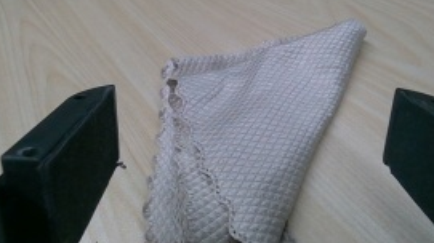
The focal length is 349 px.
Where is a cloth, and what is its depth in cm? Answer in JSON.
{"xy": [255, 143], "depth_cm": 14.4}
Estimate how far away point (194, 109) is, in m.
0.161
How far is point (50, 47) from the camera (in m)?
0.244
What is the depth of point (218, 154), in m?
0.140
